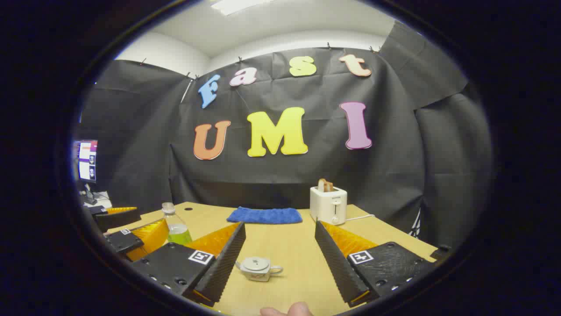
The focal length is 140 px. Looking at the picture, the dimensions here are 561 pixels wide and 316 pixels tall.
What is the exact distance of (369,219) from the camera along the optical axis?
485mm

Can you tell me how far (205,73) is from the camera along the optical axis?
104.1cm

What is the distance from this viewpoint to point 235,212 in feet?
2.175

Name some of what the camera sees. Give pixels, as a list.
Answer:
- small white lidded teapot (257, 268)

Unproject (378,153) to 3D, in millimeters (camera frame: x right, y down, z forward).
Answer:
(534, -50, 641)

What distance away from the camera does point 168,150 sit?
2.843 feet

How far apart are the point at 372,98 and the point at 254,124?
767mm

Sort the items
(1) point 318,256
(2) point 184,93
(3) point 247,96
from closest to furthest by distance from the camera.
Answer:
(1) point 318,256
(3) point 247,96
(2) point 184,93

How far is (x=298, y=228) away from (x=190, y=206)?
68.8 centimetres

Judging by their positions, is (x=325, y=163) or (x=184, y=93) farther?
(x=184, y=93)

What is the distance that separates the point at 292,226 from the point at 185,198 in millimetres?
857

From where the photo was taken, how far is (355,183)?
0.694 m

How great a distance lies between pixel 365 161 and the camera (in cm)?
66.6

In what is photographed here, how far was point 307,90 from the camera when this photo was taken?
775 mm

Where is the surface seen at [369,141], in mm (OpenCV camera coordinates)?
(472, -122, 645)

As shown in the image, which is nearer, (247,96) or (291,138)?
(291,138)

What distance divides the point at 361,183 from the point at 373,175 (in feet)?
0.294

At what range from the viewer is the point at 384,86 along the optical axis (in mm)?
606
